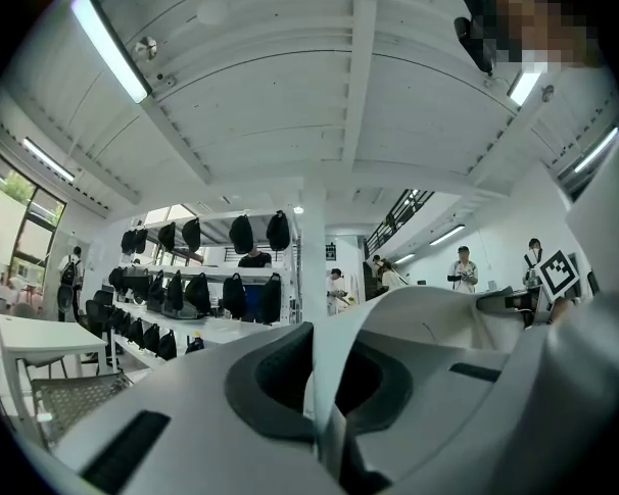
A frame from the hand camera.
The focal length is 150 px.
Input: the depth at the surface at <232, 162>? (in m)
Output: around 1.74 meters
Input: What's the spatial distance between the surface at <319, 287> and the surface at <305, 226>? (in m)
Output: around 0.61 meters
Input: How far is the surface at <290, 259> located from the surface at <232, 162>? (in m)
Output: around 1.69 meters
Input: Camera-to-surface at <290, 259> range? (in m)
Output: around 0.92 meters
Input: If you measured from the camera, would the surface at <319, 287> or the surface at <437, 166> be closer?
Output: the surface at <319, 287>
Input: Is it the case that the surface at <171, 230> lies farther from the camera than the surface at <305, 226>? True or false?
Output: false
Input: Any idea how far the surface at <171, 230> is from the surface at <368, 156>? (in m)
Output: around 2.18 meters
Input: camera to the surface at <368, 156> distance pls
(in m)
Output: around 1.67 meters
